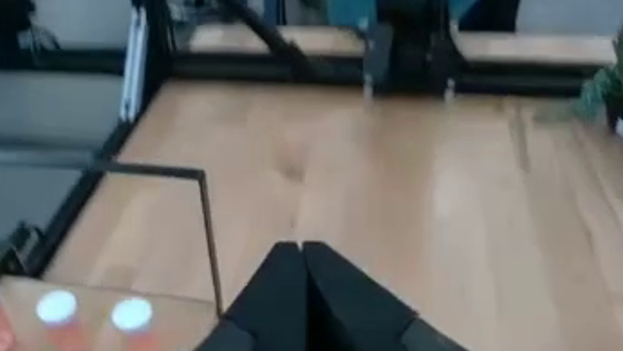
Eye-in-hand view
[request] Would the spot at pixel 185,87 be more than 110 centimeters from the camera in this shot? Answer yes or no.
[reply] No.
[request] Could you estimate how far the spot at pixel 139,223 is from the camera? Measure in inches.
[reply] Close to 23.8 inches.
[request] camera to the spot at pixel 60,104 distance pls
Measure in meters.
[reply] Depth: 0.846 meters.
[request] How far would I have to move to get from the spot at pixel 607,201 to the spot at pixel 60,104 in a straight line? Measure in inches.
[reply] My estimate is 28.6 inches.
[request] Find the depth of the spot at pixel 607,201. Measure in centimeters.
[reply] Approximately 63.9 centimeters.
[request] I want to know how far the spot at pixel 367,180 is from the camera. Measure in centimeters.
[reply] I'd estimate 66.5 centimeters.
